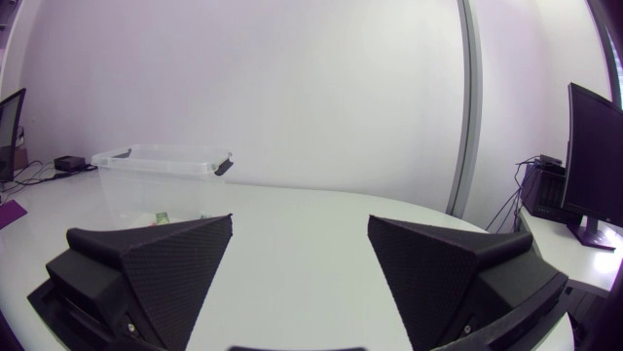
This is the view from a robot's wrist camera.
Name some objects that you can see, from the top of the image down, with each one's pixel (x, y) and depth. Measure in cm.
- clear plastic storage box: [143, 184]; 31.3 cm
- green packet: [162, 218]; 33.8 cm

